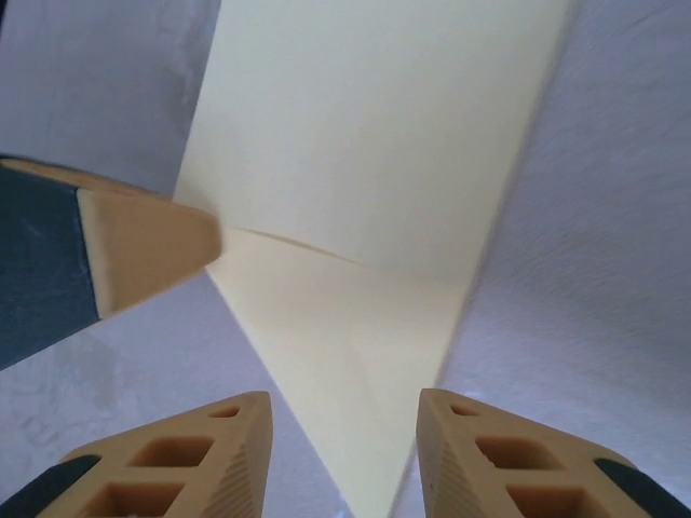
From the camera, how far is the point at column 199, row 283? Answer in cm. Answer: Approx. 19.3 centimetres.
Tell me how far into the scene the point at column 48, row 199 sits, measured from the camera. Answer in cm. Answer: Approx. 10.9 centimetres.
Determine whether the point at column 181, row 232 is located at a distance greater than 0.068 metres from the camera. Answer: Yes.
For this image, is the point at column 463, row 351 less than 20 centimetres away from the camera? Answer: Yes.
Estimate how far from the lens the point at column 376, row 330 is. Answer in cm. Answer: Approx. 14.8 centimetres.
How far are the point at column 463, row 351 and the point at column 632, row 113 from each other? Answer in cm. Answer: Approx. 7.9 centimetres.
